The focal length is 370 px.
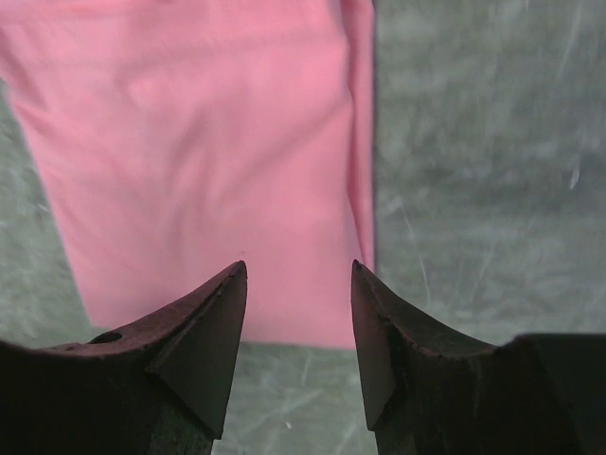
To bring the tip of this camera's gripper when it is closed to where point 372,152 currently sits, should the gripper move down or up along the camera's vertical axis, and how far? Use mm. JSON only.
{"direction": "up", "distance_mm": 57}

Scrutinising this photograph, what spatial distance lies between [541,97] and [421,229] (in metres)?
0.085

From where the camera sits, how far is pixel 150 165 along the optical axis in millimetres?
229

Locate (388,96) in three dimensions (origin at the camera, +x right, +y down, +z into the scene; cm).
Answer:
(3.9, -6.4, 18.4)

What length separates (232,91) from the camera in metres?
0.199

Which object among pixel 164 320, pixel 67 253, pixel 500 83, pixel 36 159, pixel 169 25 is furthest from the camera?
pixel 67 253

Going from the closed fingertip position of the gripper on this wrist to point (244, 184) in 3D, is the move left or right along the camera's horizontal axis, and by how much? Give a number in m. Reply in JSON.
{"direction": "left", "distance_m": 0.033}

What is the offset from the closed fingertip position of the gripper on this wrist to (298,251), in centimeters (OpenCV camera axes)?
(-0.2, -0.2, 8.1)

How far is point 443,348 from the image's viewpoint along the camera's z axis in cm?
6.8

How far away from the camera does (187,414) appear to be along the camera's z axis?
0.081 metres

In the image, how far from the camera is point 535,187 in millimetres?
186

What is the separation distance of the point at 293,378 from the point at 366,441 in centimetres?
7.8

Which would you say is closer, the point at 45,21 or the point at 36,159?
the point at 45,21

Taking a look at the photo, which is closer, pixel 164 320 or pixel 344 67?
pixel 164 320

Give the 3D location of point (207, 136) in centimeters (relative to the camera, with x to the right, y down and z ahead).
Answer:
(-5.9, -5.1, 21.2)

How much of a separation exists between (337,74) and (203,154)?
0.090 metres

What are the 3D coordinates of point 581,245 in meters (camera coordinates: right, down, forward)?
(0.142, 0.011, 0.192)

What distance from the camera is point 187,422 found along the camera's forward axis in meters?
0.081

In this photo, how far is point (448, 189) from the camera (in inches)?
7.70

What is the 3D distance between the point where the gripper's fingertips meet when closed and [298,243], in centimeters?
7.9

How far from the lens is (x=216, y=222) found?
235 mm

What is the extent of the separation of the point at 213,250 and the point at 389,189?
12.0 cm

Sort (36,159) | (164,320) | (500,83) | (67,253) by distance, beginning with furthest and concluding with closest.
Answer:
(67,253), (36,159), (500,83), (164,320)

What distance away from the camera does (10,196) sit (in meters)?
0.265

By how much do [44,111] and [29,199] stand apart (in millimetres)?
74

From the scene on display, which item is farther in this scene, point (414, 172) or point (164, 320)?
point (414, 172)

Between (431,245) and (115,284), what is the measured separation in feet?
0.735
